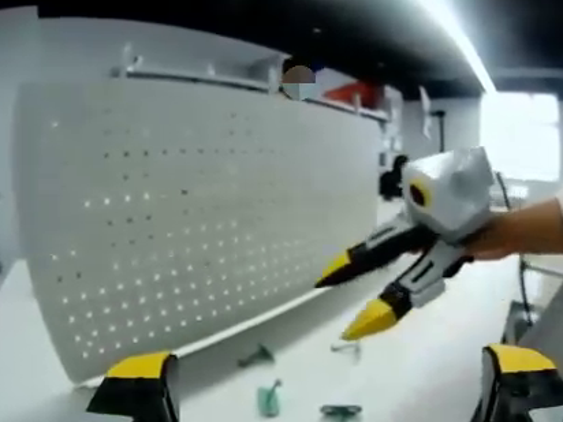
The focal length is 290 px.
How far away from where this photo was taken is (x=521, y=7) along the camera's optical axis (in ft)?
5.571

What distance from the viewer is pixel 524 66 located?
2.899 meters

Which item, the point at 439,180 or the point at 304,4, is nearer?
the point at 439,180

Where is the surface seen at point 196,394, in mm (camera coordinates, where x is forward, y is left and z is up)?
(297, 114, -221)

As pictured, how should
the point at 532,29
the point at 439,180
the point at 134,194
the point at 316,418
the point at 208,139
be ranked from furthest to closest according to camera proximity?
the point at 532,29 > the point at 208,139 > the point at 134,194 > the point at 316,418 > the point at 439,180

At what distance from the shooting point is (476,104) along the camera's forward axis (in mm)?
4028

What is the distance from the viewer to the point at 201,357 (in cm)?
37.5

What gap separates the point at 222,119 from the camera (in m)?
0.391

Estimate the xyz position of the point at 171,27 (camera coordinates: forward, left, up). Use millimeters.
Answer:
(2486, 1243, 1910)

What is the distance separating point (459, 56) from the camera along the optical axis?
3.298m

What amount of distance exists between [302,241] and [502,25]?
377.3 centimetres

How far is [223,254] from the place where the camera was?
1.375ft

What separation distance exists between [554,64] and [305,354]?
199.74 inches

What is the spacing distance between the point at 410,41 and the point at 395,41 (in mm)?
211

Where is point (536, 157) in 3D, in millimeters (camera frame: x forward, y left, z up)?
(3400, -4167, 952)

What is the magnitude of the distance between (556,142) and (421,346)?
5.236m

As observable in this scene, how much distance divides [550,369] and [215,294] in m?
0.410

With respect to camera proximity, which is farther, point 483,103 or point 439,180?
point 483,103

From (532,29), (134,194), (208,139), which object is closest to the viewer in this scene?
(134,194)

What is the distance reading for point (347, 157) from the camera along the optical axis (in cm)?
60.0

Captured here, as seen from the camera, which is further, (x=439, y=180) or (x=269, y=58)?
(x=269, y=58)

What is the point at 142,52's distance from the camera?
7.721 feet

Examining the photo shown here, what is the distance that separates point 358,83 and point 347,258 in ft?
14.912
